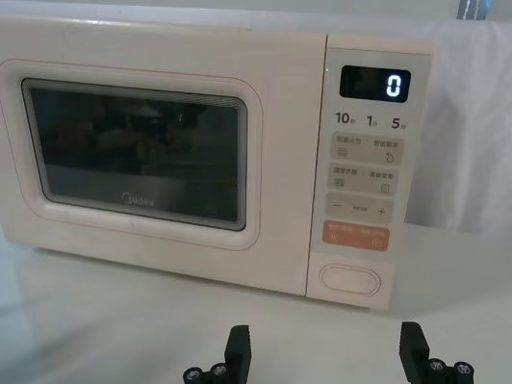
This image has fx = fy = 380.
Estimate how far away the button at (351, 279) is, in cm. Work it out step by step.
Real span ≈ 5.7 cm
Edge pixels: (319, 274), (380, 284)
Span in the image = sqrt((380 - 319)^2 + (284 - 274)^2) = 62 px
Distance from the camera = focal length * real span / span in the image = 380 * 5.7 / 62 = 34.9 cm
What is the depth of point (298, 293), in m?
0.373
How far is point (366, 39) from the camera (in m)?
0.283
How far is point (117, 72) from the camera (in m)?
0.323
